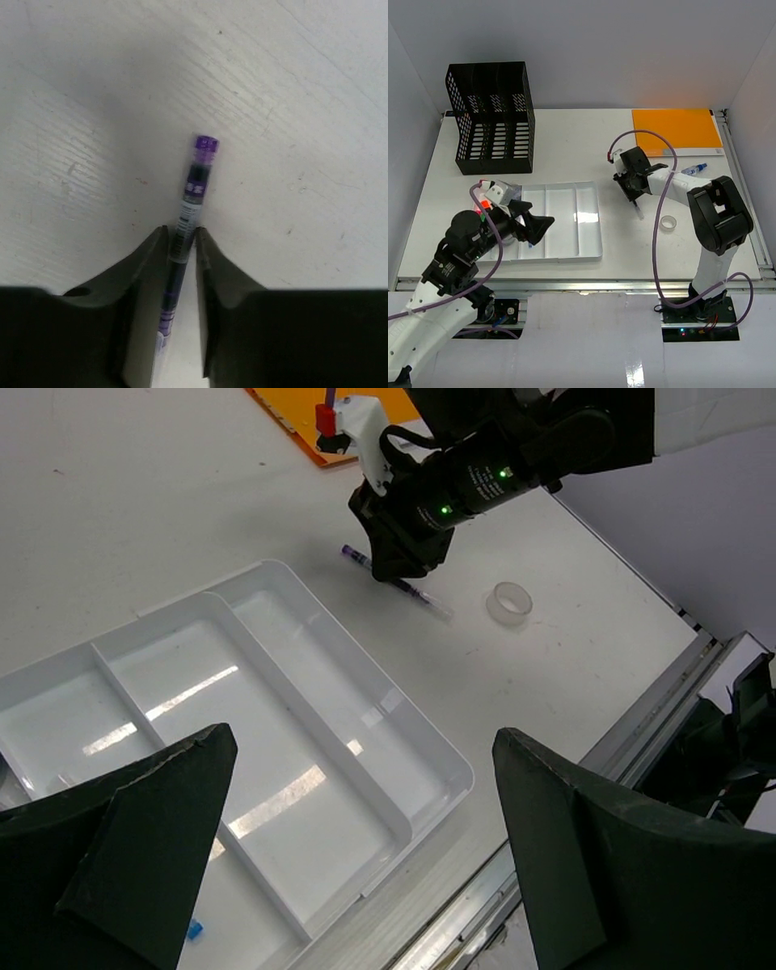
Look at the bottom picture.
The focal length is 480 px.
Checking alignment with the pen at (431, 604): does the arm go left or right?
right

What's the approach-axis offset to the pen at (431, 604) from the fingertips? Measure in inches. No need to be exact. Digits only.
13

